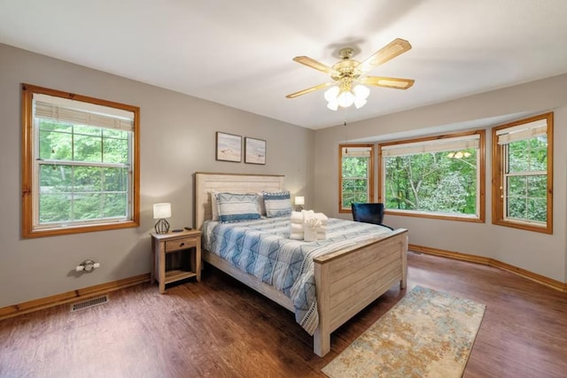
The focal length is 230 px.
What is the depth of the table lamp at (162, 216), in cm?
280.3
